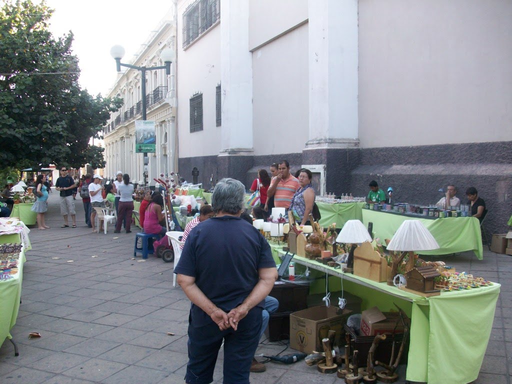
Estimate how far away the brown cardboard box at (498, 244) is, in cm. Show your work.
Endpoints: (499, 234), (499, 253)
Physical size ≈ 33.9 cm
Size in pixels = 253 − 234 = 19 px
Focal length ≈ 460 px
Distance = focal length × physical size ÷ size in pixels = 460 × 33.9 ÷ 19 = 820.7 cm
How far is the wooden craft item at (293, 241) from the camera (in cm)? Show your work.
Endpoints: (292, 230), (292, 253)
Physical size ≈ 25.6 cm
Size in pixels = 253 − 230 = 23 px
Distance = focal length × physical size ÷ size in pixels = 460 × 25.6 ÷ 23 = 512.0 cm
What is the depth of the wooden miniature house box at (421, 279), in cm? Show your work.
Endpoints: (406, 275), (440, 275)
Physical size ≈ 25.3 cm
Size in pixels = 440 − 406 = 34 px
Distance = focal length × physical size ÷ size in pixels = 460 × 25.3 ÷ 34 = 342.3 cm
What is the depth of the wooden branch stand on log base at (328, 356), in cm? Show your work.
Endpoints: (323, 338), (333, 372)
Physical size ≈ 29.9 cm
Size in pixels = √((333 − 323)² + (372 − 338)²) = 35 px
Distance = focal length × physical size ÷ size in pixels = 460 × 29.9 ÷ 35 = 393.0 cm
